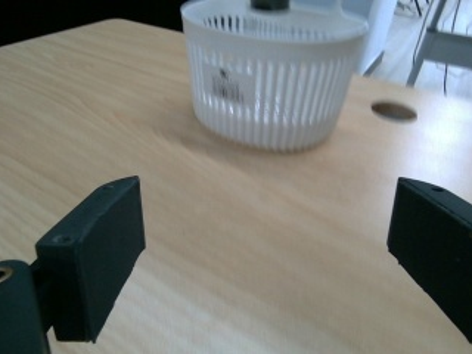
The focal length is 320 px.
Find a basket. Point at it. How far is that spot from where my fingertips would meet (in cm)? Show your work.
Where the fingertips would meet: at (263, 195), depth ~ 11.2 cm
Basket: at (273, 70), depth ~ 24.2 cm
Ahead = object depth - fingertip depth = 24.2 - 11.2 = 13.0 cm
Right of the fingertips ~ 1.8 cm
Down from the fingertips ~ -8.7 cm
Total distance = sqrt(ahead**2 + right**2 + down**2) = sqrt(13.0**2 + 1.8**2 + (-8.7)**2) = 15.7 cm
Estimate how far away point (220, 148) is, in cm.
29.5
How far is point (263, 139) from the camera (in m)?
0.284
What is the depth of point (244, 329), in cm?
16.8
